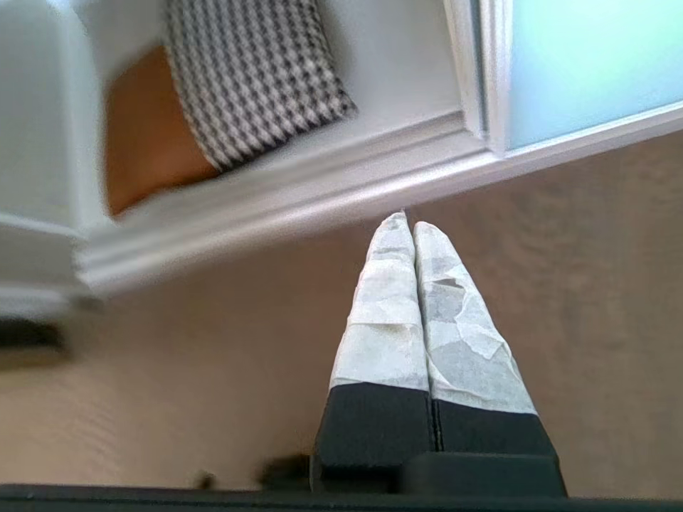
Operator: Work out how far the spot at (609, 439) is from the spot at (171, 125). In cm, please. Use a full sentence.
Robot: As the crow flies, the spot at (609, 439) to the spot at (171, 125) is 78.0 cm.
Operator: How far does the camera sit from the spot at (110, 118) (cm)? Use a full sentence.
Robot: Relative to the camera, the spot at (110, 118) sits at a depth of 74.8 cm.
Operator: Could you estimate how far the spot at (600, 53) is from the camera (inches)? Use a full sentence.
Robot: In camera coordinates, the spot at (600, 53) has a depth of 16.7 in.
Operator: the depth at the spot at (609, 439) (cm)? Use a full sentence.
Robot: The camera sees the spot at (609, 439) at a depth of 62.8 cm.
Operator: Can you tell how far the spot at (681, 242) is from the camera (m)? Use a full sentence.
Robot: From the lens, the spot at (681, 242) is about 0.630 m away.
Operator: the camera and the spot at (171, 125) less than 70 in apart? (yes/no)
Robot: Yes.
